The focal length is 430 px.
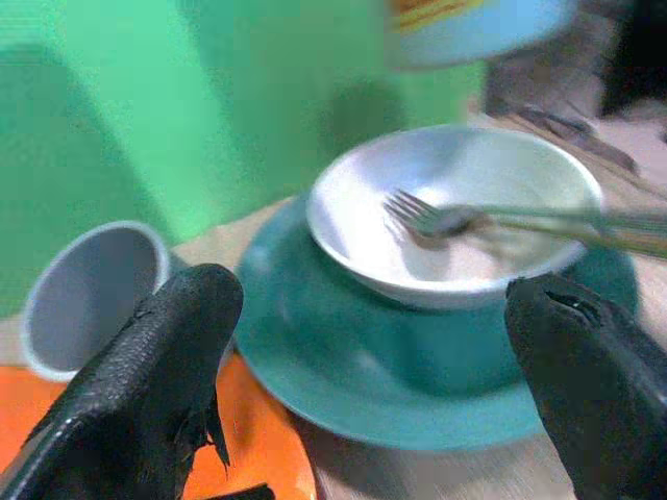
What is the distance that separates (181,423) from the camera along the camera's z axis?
0.071 meters

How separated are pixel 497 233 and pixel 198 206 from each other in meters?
0.234

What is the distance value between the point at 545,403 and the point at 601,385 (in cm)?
1.8

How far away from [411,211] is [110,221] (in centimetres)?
23.2

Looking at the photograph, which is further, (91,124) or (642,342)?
(91,124)

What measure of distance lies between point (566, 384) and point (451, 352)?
0.149m

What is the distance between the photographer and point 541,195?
0.244 m

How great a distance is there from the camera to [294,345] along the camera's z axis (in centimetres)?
23.3

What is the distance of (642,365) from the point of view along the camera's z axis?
63mm

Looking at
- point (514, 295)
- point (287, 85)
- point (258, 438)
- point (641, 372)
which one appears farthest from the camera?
point (287, 85)

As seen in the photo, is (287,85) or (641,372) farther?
(287,85)

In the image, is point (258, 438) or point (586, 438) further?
point (258, 438)

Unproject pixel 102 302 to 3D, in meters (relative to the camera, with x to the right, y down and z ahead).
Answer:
(-0.127, 0.027, 0.229)

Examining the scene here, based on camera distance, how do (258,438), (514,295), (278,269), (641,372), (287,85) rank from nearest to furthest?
(641,372) → (514,295) → (258,438) → (278,269) → (287,85)

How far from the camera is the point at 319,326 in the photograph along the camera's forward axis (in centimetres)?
24.6

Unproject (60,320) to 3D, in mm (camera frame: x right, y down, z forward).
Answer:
(-139, 34, 214)

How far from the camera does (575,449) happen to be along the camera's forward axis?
2.96 inches

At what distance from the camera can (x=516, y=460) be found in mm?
191

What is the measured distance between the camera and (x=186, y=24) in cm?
27.7

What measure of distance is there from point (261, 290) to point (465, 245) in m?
0.130

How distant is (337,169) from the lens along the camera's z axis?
279mm

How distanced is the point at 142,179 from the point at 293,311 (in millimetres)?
169

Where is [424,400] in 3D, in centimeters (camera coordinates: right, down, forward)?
(4.2, 7.1, 20.3)
